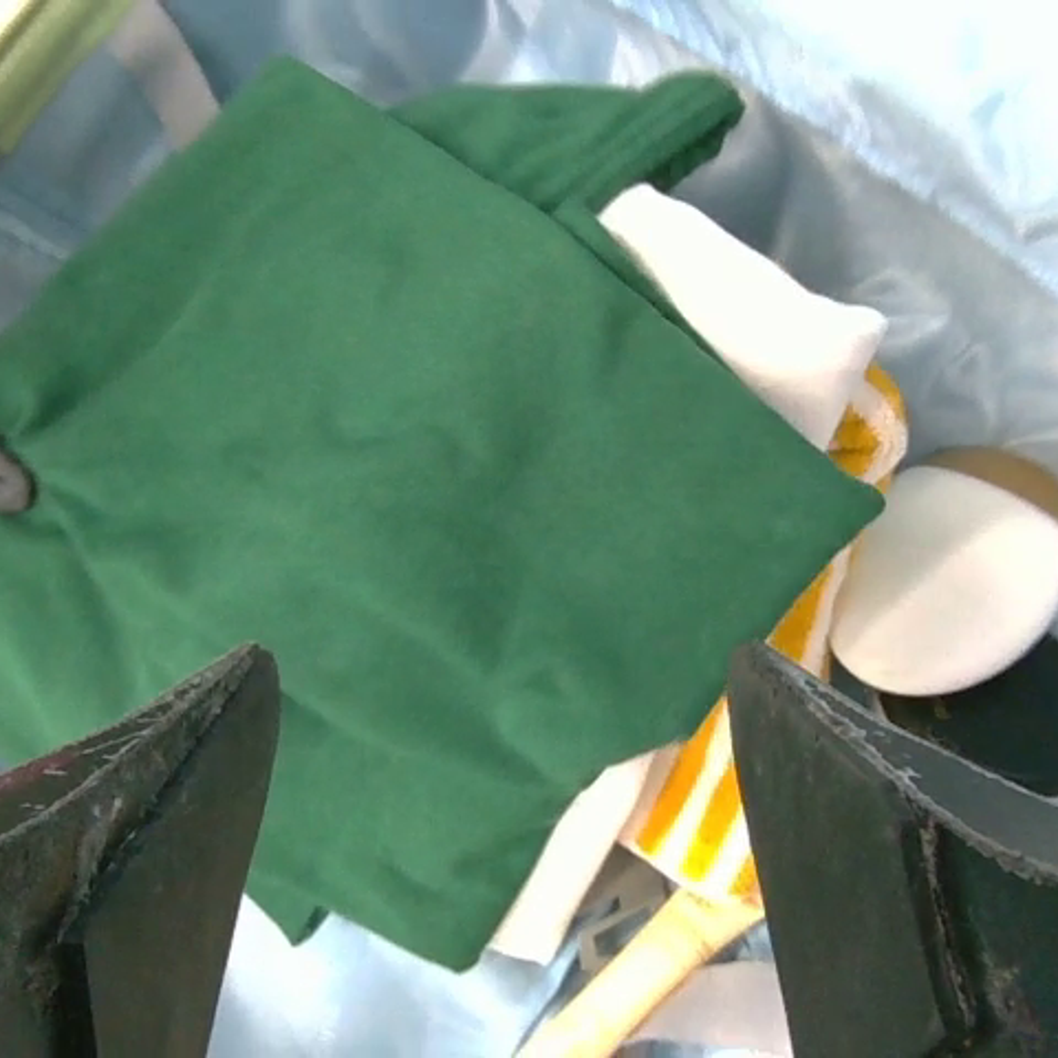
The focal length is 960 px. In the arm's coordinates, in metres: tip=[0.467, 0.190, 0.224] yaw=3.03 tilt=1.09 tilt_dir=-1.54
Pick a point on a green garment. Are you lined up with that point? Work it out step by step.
Green garment: pixel (408, 463)
Going straight down, the gripper lands at: (600, 689)
Error right in the image ≈ -0.041 m
Error up in the image ≈ 0.052 m
Image right, in the arm's axes = (cos(yaw), sin(yaw)) = (cos(3.03), sin(3.03)) = (-0.994, 0.111)
Image up, in the arm's axes = (-sin(yaw), cos(yaw)) = (-0.111, -0.994)
Move = error right · image right + error up · image up = -0.041 · (-0.994, 0.111) + 0.052 · (-0.111, -0.994) = (0.035, -0.056) m
Goal = tip + move = (0.467, 0.190) + (0.035, -0.056) = (0.502, 0.134) m
Length of the move = √(0.035² + (-0.056)²) = 0.066 m
Lined up (within 0.02 m)? 0.066 ≥ 0.02, so no
